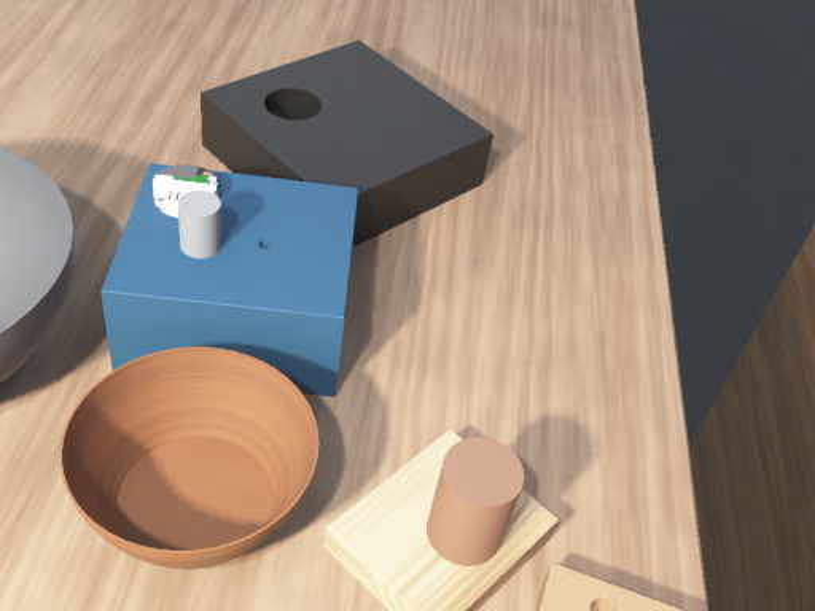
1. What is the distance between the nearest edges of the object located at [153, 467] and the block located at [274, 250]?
About 1.8 cm.
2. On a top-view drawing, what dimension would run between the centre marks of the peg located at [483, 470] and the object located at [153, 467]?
About 11.9 cm.
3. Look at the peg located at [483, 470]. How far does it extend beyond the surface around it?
About 4.6 cm.
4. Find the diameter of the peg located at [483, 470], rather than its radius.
About 3.3 cm.
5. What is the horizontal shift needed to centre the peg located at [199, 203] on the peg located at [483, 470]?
About 18.1 cm.
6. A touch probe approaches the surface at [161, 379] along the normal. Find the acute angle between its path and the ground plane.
About 19°.
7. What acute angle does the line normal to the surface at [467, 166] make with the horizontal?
About 0°.
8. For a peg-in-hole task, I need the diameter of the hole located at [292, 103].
About 3.6 cm.
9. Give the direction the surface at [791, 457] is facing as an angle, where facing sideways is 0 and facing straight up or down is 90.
About 0°.
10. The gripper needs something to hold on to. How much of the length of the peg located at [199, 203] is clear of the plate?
About 2.6 cm.
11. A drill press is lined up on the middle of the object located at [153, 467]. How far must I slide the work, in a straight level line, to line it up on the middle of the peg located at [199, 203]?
About 11.0 cm.
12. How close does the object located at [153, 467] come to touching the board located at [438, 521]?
About 1.8 cm.
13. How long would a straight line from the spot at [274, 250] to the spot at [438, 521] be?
About 15.8 cm.
